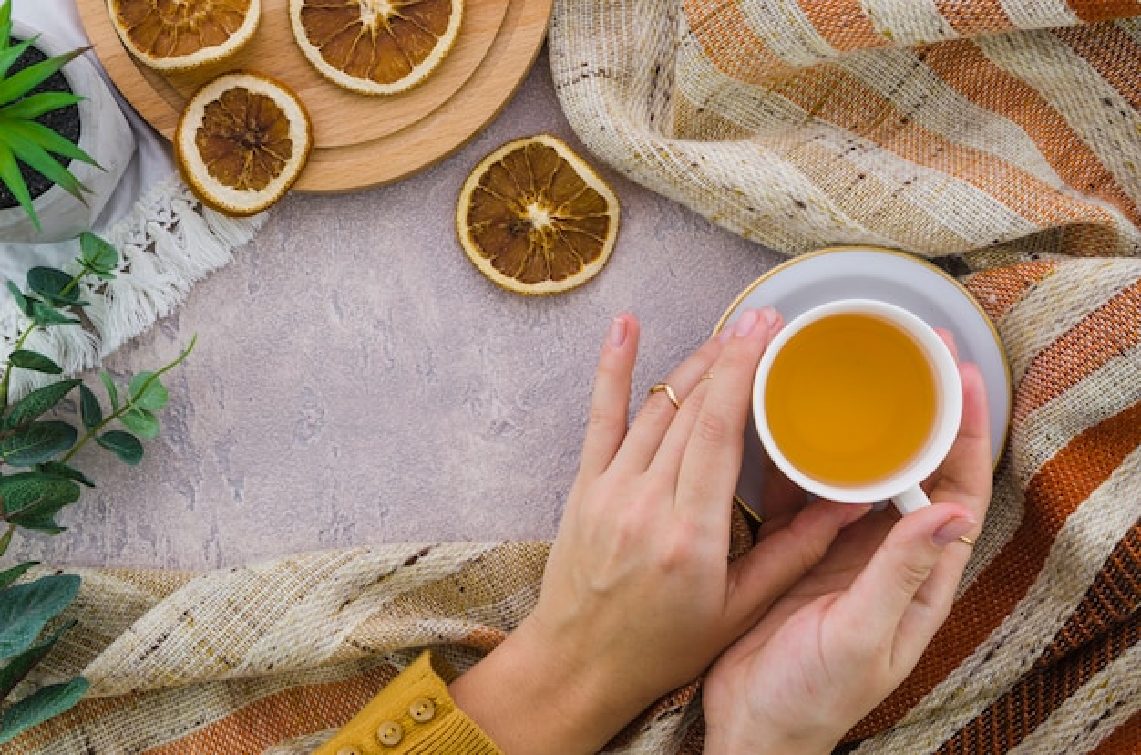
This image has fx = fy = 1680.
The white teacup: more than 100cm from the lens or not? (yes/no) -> no
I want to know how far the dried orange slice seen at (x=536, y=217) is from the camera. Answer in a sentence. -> I'd say 81.3cm.
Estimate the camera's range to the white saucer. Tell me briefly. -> Around 77.9cm.
